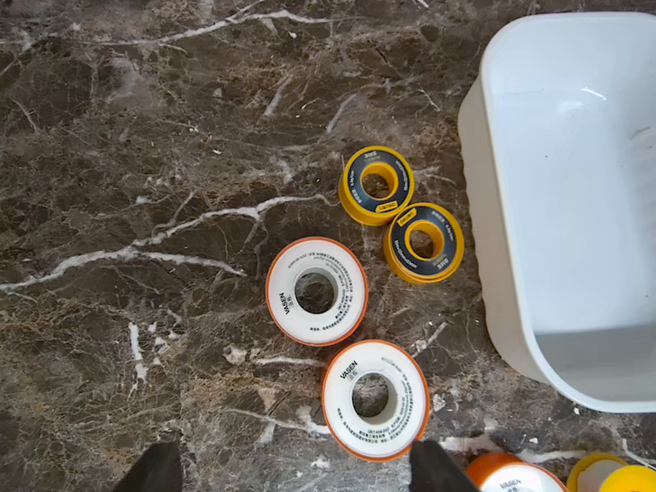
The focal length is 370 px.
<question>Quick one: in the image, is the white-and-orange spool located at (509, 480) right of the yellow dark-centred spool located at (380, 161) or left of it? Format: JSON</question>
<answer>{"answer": "right"}</answer>
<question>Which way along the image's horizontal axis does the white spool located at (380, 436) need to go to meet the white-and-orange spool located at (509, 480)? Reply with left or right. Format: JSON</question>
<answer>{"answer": "right"}</answer>
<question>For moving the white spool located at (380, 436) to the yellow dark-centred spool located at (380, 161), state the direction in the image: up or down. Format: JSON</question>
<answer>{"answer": "up"}</answer>
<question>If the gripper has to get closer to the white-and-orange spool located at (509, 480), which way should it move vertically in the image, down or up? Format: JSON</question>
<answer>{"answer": "down"}</answer>
